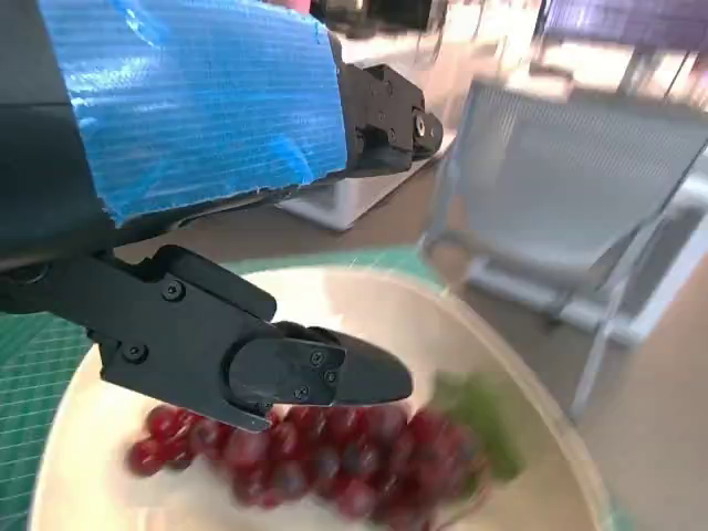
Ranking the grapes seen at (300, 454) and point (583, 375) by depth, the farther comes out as point (583, 375).
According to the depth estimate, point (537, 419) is 22.4 cm from the camera.
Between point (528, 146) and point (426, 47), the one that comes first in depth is point (528, 146).
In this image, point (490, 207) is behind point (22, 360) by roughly 76.1 cm.
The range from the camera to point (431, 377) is 27.9 cm.
